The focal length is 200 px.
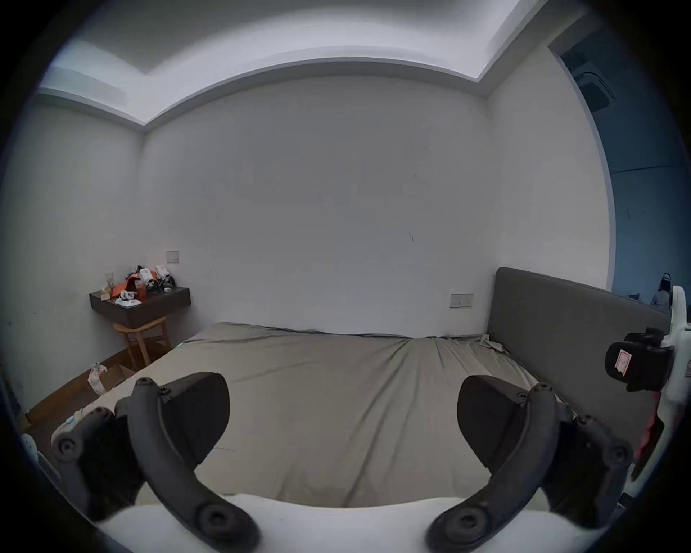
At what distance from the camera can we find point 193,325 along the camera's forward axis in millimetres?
1406

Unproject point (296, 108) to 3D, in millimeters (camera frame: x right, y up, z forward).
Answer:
(-346, 1188, 1094)

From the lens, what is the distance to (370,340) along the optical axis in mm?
1245

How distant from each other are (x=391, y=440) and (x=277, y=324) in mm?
1063

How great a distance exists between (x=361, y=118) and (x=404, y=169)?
1.522ft

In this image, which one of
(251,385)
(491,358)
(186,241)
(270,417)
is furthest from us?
(186,241)

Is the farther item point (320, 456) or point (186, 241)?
point (186, 241)

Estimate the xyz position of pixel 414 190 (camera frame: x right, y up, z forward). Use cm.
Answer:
(42.4, 53.9, 115.7)

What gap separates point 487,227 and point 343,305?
112.0 centimetres

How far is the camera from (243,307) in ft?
4.409

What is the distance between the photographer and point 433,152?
3.625 ft

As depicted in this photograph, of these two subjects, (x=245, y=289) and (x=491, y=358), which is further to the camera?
(x=245, y=289)

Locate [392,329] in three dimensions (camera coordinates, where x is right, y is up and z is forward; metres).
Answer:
(0.306, -0.344, 1.306)

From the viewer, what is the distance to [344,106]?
1080 millimetres

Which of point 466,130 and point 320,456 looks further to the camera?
point 466,130

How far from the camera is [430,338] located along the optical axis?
1.273m

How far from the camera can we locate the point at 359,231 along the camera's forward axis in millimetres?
1218

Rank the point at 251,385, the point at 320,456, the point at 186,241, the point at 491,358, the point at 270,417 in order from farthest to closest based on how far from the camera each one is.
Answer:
the point at 186,241 > the point at 491,358 > the point at 251,385 > the point at 270,417 > the point at 320,456

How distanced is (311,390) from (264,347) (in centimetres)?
45.8

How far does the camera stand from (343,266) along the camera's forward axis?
1258 millimetres

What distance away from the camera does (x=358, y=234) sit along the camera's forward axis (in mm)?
1222

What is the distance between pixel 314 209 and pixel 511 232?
131.7cm

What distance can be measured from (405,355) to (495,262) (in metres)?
0.906
